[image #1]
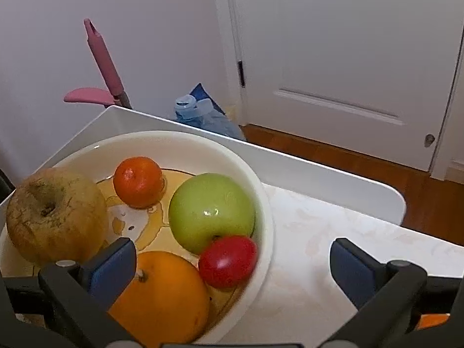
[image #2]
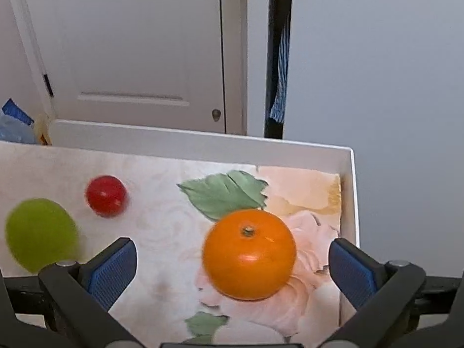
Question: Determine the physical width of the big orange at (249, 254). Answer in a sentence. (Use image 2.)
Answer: I'd estimate 58 mm.

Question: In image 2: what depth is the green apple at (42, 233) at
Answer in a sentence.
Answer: The green apple at (42, 233) sits about 211 mm away.

